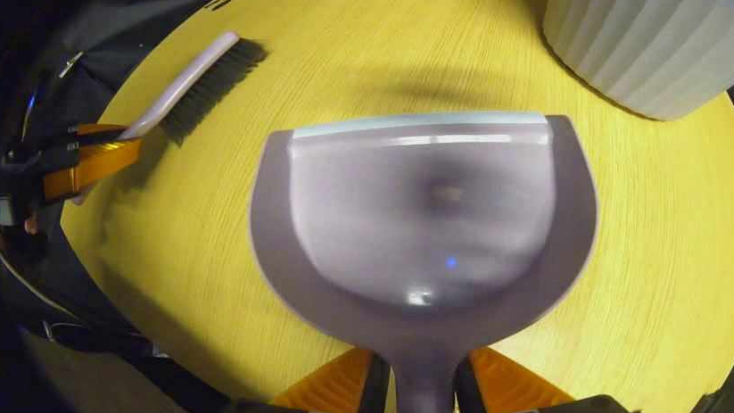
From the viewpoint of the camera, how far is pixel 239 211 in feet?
0.623

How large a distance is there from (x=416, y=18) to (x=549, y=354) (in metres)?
0.327

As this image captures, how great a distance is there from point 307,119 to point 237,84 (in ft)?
0.364

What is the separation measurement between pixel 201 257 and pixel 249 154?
0.306 ft

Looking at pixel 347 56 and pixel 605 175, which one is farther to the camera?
pixel 347 56

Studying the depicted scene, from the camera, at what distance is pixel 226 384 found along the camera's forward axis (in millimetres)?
163

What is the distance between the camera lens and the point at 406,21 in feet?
0.692

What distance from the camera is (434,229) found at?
0.161 m

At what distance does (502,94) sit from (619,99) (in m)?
0.107

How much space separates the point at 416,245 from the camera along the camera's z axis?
0.529 feet

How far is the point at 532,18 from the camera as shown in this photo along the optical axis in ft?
0.636

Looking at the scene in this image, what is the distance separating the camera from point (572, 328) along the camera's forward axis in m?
0.128

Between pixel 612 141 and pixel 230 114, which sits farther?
pixel 230 114

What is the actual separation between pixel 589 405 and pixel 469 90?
21.5 cm

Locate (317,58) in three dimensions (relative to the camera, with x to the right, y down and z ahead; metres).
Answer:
(-0.048, -0.145, 0.215)

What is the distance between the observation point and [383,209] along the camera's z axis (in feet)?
0.561

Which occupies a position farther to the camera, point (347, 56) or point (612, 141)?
point (347, 56)

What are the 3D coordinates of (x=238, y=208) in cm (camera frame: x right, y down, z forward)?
(-9.3, 0.0, 19.1)

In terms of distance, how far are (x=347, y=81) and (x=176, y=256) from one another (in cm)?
20.4

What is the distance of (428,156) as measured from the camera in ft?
0.554

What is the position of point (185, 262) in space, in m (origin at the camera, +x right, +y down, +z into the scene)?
(-0.147, 0.046, 0.189)
